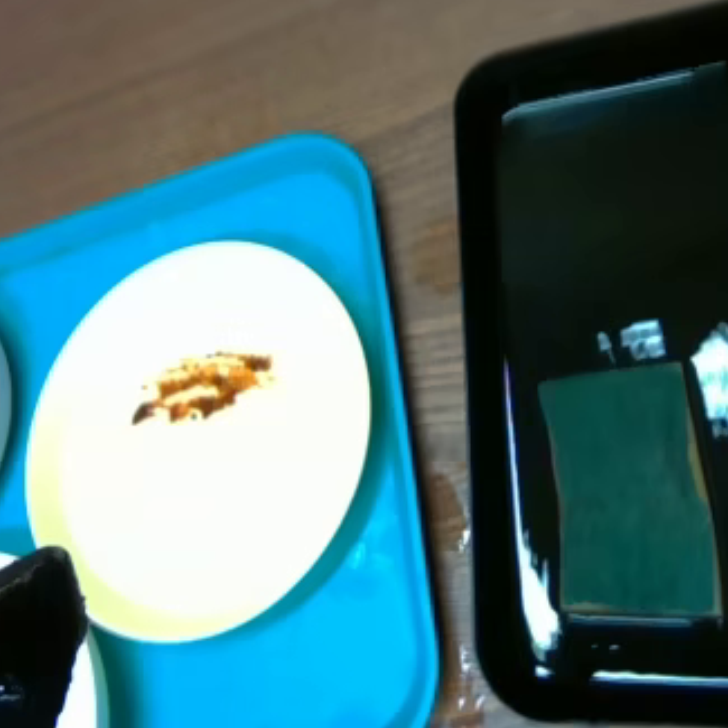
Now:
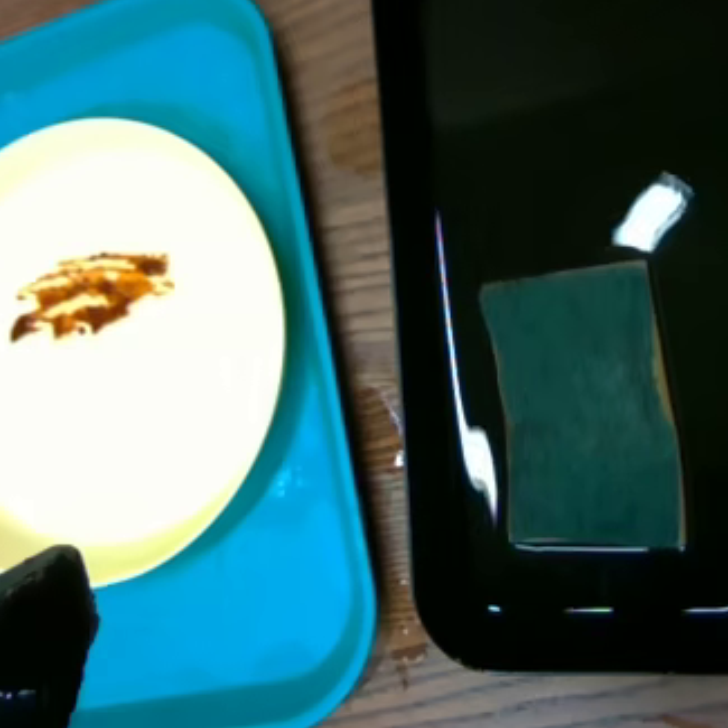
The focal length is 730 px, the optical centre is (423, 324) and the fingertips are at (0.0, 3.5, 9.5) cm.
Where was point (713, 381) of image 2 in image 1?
out of view
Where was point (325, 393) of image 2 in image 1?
[402, 478]
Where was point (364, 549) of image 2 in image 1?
[429, 619]
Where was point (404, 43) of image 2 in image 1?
[480, 187]
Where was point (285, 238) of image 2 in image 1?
[375, 345]
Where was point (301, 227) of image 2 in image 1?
[388, 336]
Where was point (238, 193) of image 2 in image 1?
[338, 303]
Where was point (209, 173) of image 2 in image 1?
[314, 284]
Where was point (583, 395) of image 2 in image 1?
[627, 477]
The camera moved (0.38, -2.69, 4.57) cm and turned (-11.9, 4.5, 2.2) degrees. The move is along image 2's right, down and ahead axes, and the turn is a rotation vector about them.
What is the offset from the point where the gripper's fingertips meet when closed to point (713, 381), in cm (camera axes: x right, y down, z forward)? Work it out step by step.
Same point in image 1: out of view, so can't triangulate
Depth ≈ 24.2 cm
Right of the camera = (x - centre x) × depth / focal length = (713 - 423) × 24.2 / 730 = 9.6 cm
Down from the camera = (y - centre y) × depth / focal length = (381 - 324) × 24.2 / 730 = 1.9 cm
From the fingertips = (right, down, depth) - fingertips = (9.6, 1.9, 24.2) - (0.0, 3.5, 9.5) = (9.6, -1.6, 14.7) cm
Between the fingers? no
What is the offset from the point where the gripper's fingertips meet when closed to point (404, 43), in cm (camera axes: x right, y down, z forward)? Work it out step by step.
Same point in image 1: (480, 187)
Lens distortion: small
With the camera's turn undone = (480, 187) rotated by (11.9, -4.5, -2.2) degrees = (415, 21)
Shift in y = 21 - 43 = -22 px
Pixels from centre = 21 - 324 = -303 px
Depth = (focal length × move down - pixels from centre × move ahead) / shift = (730 × (-2.69) - (-303) × 4.57) / (-22) = (-1963.7 - (-1384.71)) / (-22) = -578.99 / (-22) = 26.3 cm
Right of the camera = (x - centre x) × depth / focal length = (404 - 423) × 26.3 / 730 = -0.7 cm
Down from the camera = (y - centre y) × depth / focal length = (43 - 324) × 26.3 / 730 = -10.1 cm
From the fingertips = (right, down, depth) - fingertips = (-0.7, -10.1, 26.3) - (0.0, 3.5, 9.5) = (-0.7, -13.6, 16.8) cm
Between the fingers? no
